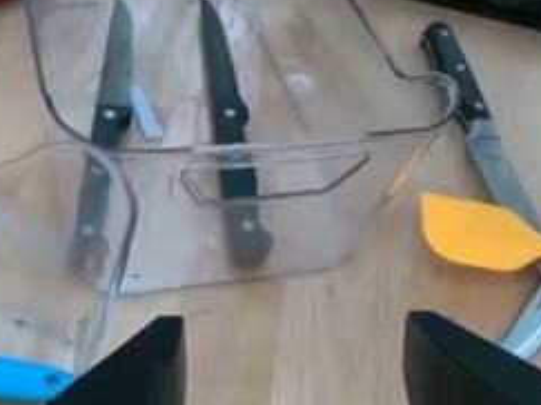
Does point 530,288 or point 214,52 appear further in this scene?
point 214,52

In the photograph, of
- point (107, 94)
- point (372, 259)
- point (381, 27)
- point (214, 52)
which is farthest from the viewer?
point (381, 27)

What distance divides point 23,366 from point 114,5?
0.268 m

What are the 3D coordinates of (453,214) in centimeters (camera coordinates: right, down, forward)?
(9.3, 0.6, 37.7)

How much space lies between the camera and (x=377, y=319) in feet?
1.157

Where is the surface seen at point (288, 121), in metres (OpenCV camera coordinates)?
(0.010, -0.048, 0.434)

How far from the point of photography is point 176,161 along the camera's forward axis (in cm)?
25.4

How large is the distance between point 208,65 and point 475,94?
168 mm

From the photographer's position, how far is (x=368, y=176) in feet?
0.999

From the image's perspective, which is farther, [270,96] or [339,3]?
[339,3]

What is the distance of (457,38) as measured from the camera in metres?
0.529

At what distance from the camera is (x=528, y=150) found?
463 millimetres

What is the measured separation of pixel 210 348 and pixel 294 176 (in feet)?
0.299

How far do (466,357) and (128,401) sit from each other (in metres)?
0.041

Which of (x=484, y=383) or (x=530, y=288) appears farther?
(x=530, y=288)

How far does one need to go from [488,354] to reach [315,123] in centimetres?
35.4

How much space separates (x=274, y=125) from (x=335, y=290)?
117 mm

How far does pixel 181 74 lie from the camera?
1.440ft

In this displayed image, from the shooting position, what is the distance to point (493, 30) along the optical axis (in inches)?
21.43

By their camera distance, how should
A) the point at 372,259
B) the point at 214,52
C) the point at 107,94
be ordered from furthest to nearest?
the point at 214,52
the point at 107,94
the point at 372,259

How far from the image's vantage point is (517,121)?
0.480 meters

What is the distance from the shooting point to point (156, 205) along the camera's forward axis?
0.910ft

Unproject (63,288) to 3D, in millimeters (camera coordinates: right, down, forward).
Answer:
(-95, 39, 326)
